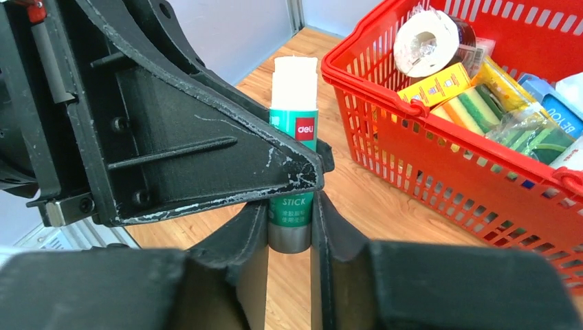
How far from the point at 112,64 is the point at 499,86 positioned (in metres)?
0.412

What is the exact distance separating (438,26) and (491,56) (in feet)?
0.507

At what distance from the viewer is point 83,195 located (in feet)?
0.365

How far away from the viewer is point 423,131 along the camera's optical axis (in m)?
0.358

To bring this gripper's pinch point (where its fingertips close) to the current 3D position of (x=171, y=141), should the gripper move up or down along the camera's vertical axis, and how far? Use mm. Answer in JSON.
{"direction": "up", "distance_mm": 27}

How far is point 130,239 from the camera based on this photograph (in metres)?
0.572

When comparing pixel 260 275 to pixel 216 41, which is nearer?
pixel 260 275

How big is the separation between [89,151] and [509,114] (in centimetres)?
42.7

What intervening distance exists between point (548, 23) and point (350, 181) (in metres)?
0.383

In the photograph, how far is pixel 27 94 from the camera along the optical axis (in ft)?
0.340

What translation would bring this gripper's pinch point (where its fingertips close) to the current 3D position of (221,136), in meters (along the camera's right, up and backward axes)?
(-0.020, 0.028, 0.037)

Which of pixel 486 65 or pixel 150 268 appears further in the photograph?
pixel 486 65

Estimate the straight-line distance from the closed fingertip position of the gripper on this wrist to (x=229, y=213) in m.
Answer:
0.437

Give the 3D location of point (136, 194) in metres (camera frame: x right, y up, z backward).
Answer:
(-0.061, -0.012, -0.118)

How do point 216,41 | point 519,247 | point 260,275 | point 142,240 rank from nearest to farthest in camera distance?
point 260,275, point 519,247, point 142,240, point 216,41

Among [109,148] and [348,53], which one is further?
[348,53]

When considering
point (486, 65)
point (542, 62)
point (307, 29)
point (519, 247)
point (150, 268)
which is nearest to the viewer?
point (150, 268)

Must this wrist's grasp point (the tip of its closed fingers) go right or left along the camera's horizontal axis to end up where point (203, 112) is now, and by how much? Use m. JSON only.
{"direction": "left", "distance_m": 0.027}

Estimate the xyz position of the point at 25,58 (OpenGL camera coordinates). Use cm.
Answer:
(-9.3, 3.7, -10.3)

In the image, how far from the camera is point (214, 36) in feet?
2.370

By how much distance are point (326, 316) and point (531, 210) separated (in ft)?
1.211

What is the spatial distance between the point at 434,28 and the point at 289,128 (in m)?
0.439

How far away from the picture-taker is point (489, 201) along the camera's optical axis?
36.5 centimetres

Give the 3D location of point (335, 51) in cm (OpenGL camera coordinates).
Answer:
(6.5, 15.3, -40.4)

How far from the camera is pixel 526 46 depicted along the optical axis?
468 mm

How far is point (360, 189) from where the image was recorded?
549mm

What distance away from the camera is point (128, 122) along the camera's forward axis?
0.119m
